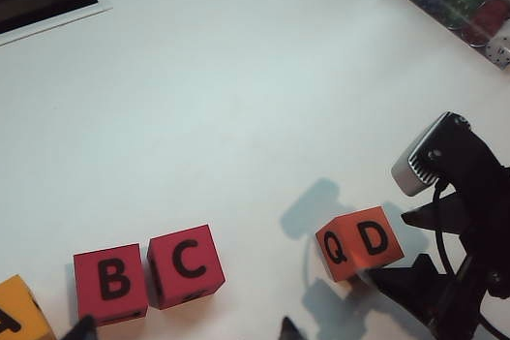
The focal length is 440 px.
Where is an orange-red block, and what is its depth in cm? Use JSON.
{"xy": [358, 240], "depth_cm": 39.8}
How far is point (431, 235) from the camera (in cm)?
47.7
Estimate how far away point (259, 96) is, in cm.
51.4
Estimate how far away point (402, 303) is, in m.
0.33
